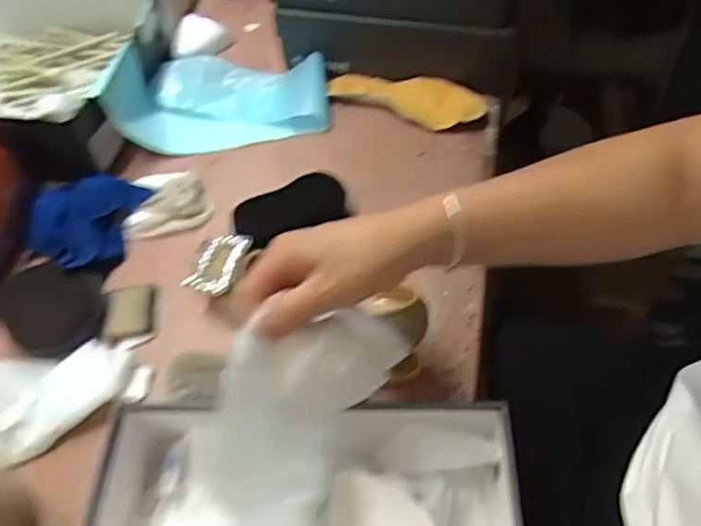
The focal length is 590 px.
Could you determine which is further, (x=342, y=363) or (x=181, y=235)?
(x=181, y=235)

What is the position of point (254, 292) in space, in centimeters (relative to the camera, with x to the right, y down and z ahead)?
(-6.4, 1.9, 39.3)

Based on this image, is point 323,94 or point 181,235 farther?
point 323,94

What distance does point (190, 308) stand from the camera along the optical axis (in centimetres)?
59.9

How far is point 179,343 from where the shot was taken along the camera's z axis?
57.0 centimetres

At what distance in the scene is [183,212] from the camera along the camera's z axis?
0.655 m

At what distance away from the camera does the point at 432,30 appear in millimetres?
688

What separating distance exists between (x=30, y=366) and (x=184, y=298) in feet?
0.487

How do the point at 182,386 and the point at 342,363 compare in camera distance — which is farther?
the point at 182,386

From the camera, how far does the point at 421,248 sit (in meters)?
0.380

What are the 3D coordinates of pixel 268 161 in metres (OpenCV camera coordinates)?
(-0.099, -0.122, 0.714)

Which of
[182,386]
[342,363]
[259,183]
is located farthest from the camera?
[259,183]

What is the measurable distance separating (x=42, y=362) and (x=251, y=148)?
325 mm

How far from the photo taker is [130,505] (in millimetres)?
483

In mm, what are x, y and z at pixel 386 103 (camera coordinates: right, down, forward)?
(46, -205, 756)

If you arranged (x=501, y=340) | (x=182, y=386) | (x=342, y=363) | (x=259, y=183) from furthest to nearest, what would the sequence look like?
(x=259, y=183)
(x=501, y=340)
(x=182, y=386)
(x=342, y=363)

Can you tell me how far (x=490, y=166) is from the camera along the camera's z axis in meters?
0.698

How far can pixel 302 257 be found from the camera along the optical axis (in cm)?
38.1

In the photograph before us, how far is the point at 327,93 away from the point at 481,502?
0.523 metres

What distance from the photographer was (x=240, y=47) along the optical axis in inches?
32.98

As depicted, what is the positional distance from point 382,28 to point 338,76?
0.093 m

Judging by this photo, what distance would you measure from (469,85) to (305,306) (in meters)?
0.485

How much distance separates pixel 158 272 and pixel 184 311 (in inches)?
2.19
